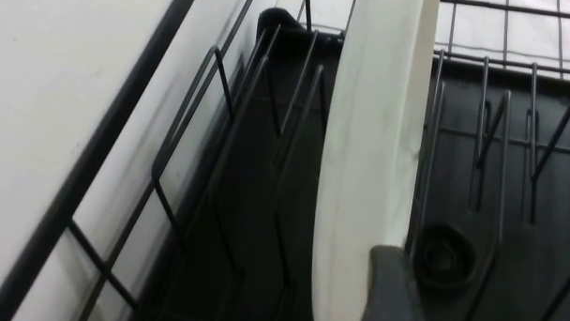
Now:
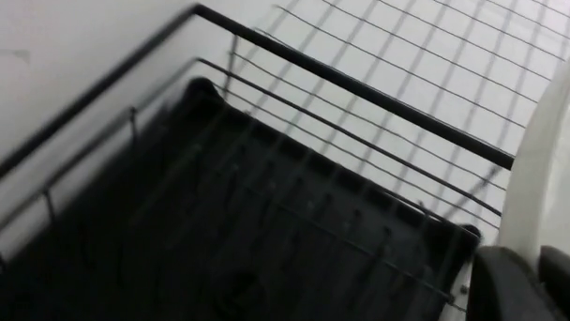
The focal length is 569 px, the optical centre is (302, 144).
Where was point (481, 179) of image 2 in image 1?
out of view
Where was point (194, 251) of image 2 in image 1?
hidden
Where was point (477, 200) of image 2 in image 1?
out of view
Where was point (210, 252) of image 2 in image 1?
hidden
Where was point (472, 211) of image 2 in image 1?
out of view
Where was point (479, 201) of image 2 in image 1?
out of view
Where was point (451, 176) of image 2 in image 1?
out of view
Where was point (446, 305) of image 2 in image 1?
out of view
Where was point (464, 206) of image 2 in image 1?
out of view
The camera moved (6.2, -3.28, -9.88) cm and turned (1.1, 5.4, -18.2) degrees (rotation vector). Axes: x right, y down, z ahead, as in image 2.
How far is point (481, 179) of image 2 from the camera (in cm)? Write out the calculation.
In image 1: out of view, so can't triangulate
Depth ~ 57.4 cm
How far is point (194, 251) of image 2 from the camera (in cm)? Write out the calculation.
In image 1: hidden, so can't triangulate
Depth ~ 44.7 cm
